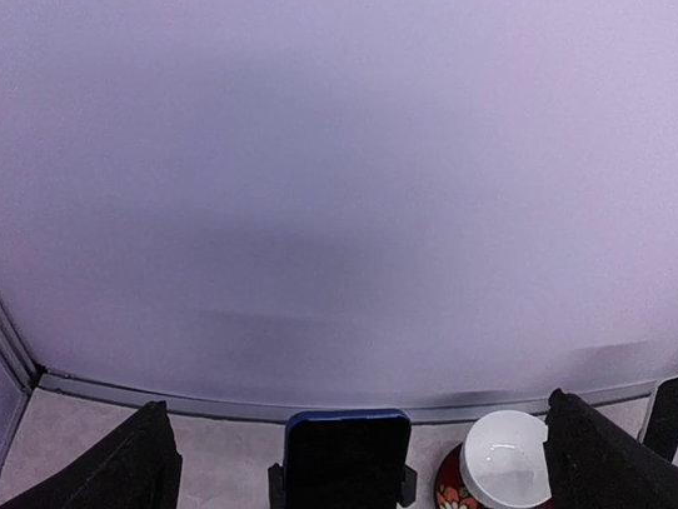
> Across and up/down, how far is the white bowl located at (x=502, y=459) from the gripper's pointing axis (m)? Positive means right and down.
(0.166, 0.354)
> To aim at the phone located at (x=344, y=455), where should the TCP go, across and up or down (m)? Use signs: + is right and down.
(-0.007, 0.132)
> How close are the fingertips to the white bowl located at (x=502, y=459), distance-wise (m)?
0.437
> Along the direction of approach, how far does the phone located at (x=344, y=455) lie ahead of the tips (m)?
0.075
